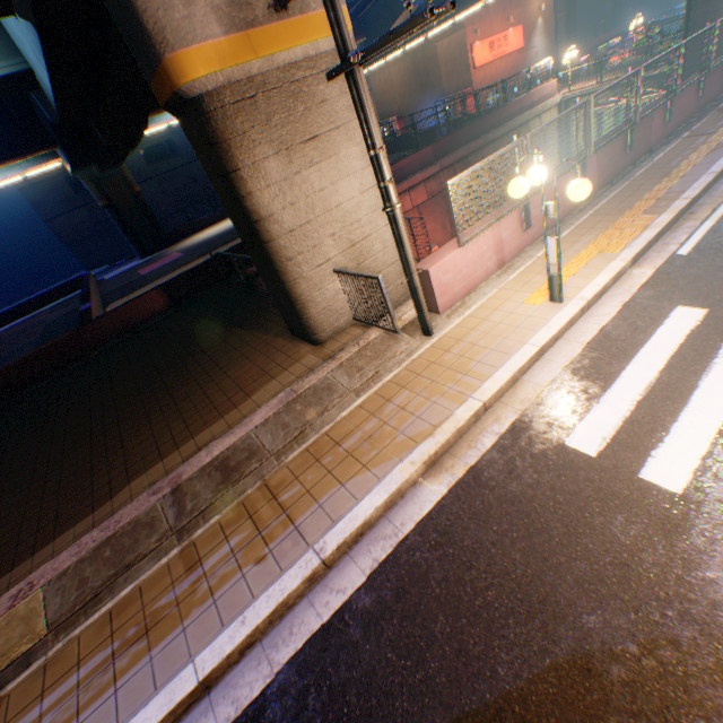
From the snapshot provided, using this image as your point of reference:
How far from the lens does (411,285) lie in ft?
20.0

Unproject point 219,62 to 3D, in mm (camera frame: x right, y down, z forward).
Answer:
(-2002, -4220, 5105)

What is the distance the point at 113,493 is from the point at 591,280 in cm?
885

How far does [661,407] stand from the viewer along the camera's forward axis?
166 inches

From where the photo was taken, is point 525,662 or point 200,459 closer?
point 525,662

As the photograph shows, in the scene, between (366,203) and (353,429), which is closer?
(353,429)

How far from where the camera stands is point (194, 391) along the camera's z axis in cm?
782

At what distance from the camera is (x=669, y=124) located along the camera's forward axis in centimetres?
1062

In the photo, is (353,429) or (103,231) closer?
(353,429)

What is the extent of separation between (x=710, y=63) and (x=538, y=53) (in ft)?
98.3

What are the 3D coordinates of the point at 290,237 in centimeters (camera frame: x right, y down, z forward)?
(-126, -221, 646)

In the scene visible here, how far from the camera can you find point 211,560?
174 inches

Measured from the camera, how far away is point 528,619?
10.2 ft

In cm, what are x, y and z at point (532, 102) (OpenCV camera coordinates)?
(1070, -1622, 2261)

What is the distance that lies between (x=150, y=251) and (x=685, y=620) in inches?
1446

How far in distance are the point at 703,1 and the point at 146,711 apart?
88.0 feet

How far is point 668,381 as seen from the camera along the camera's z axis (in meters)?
4.47

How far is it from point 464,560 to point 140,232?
1393 inches

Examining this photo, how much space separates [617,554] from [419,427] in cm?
243

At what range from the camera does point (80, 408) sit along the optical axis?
365 inches

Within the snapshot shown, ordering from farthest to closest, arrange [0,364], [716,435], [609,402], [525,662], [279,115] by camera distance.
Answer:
[0,364] → [279,115] → [609,402] → [716,435] → [525,662]

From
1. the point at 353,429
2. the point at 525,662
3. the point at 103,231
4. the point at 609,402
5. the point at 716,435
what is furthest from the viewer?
the point at 103,231

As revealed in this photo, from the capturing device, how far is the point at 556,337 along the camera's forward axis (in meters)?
5.66
